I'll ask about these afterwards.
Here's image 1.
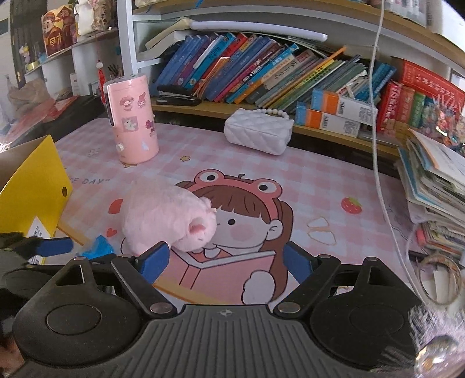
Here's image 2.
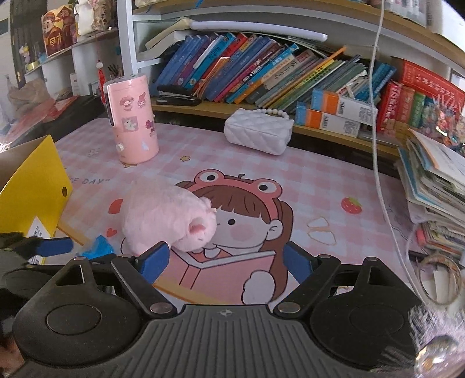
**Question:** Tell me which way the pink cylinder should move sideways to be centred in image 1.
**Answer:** right

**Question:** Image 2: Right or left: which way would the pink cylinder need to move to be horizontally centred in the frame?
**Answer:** right

